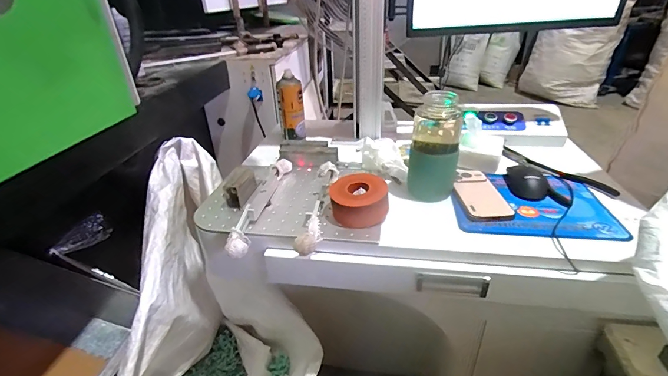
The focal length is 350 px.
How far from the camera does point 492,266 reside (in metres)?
0.53

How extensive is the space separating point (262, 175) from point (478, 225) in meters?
0.44

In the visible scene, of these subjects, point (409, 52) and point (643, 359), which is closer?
point (643, 359)

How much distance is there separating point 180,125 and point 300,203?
0.63m

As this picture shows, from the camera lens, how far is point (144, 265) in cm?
78.2

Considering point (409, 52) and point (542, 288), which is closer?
point (542, 288)

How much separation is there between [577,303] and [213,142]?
150.7 centimetres

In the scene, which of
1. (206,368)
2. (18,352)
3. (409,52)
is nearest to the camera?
(18,352)

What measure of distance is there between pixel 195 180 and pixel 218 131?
588 mm

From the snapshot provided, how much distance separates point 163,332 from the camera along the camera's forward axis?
0.77m

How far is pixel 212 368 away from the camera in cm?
100.6

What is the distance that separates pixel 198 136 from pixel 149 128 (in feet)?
1.95

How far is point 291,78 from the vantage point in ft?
2.83

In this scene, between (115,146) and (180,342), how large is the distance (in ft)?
1.73

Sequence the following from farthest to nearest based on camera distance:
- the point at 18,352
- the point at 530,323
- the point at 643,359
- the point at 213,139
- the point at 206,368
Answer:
the point at 213,139 → the point at 206,368 → the point at 18,352 → the point at 530,323 → the point at 643,359

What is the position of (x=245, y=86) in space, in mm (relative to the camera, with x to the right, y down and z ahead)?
(-378, -437, 1491)

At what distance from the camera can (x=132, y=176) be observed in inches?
36.58

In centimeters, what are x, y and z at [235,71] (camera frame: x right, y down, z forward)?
(-41.8, -49.6, 148.0)

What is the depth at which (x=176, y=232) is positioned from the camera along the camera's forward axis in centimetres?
90.2

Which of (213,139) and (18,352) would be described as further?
(213,139)

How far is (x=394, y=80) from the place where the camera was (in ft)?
8.29

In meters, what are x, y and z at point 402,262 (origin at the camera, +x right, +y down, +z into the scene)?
(0.110, 0.120, 0.556)

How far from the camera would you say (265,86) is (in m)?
1.46
